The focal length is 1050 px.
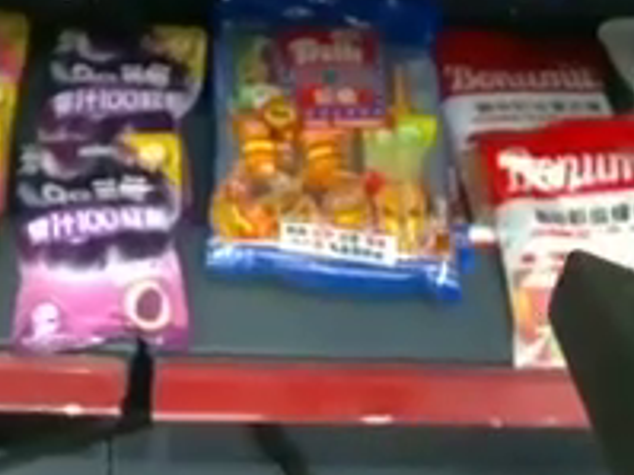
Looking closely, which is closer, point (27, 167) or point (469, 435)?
point (27, 167)

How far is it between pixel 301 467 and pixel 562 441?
26.8cm

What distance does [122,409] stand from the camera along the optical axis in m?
0.646

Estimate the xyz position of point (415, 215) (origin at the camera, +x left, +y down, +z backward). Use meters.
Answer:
(-0.059, -0.012, -0.698)

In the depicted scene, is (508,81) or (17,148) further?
(508,81)

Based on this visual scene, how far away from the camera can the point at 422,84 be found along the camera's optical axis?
758mm

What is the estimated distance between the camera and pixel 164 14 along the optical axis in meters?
0.783

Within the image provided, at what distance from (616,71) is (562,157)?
0.122 m

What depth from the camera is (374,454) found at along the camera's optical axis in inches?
41.46

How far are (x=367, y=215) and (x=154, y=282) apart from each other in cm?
14.4

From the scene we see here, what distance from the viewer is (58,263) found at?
638mm

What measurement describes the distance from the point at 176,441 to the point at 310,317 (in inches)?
15.61

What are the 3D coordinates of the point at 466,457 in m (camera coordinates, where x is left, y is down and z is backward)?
(-0.143, 0.222, -1.073)

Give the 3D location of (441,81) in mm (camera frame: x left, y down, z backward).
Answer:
(-82, -108, -787)

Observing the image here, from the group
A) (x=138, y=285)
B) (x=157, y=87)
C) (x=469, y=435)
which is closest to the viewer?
(x=138, y=285)

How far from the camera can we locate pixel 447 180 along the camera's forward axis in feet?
2.382

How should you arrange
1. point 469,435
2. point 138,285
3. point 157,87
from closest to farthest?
point 138,285, point 157,87, point 469,435

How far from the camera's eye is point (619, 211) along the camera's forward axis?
2.364 ft

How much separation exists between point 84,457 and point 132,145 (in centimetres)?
41.2

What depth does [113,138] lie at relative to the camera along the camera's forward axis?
697 millimetres

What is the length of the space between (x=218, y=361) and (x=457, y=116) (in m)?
0.251

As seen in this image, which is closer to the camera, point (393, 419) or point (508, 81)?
point (393, 419)

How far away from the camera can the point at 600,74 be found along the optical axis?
813mm
